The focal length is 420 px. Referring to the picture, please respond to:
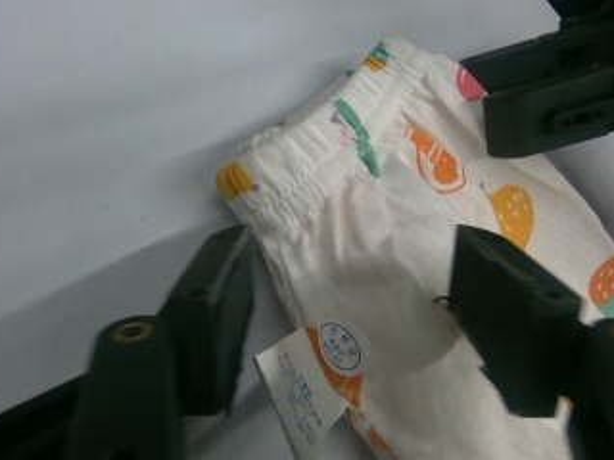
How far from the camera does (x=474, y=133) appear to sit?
15.3 centimetres

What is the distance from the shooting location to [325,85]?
163 mm

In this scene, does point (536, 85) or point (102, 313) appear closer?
point (102, 313)

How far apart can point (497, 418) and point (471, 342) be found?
16 millimetres

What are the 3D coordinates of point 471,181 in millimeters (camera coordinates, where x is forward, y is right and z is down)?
(149, 59, -18)

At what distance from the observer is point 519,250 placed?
8.1 centimetres

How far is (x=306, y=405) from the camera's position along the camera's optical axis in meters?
0.078

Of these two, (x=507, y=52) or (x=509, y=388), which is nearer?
(x=509, y=388)

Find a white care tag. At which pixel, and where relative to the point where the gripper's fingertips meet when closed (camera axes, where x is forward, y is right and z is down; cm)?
[298,390], offset (-3.3, -1.4, 2.3)

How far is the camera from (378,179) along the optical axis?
11.6 cm

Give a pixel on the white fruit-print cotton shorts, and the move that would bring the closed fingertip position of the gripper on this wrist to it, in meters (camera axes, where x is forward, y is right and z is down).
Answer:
(409,238), offset (-0.009, 0.013, -0.005)

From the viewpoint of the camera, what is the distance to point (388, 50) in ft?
0.474

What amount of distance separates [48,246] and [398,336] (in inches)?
3.29

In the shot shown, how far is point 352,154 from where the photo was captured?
113 millimetres

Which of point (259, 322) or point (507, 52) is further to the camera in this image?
point (507, 52)

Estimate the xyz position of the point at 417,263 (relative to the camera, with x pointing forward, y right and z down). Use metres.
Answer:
(0.097, 0.026, 0.008)

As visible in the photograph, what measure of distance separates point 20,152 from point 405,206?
0.097m

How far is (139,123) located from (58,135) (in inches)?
0.81

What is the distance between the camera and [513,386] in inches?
2.80
